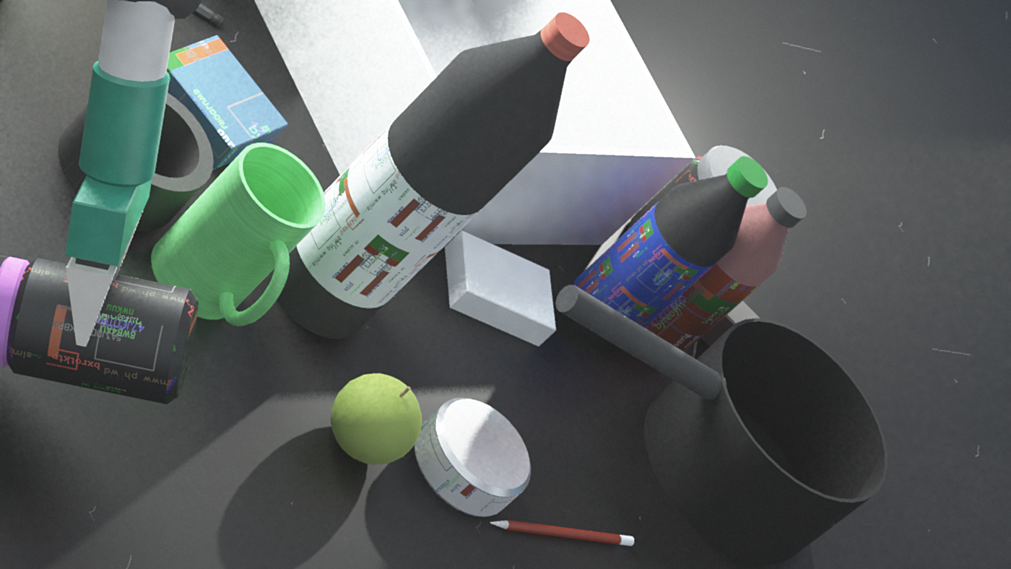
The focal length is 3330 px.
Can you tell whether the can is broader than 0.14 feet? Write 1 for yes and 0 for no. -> 1
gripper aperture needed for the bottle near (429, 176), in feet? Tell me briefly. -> It's about 0.3 feet across.
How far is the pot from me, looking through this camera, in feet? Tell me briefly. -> 8.8 feet.
